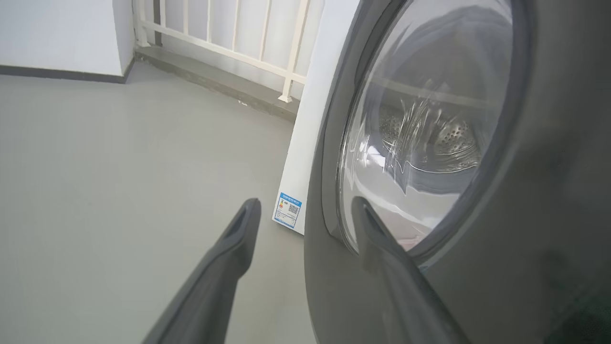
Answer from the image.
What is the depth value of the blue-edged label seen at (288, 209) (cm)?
69.1 centimeters
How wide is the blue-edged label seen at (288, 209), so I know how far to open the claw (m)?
0.072 meters
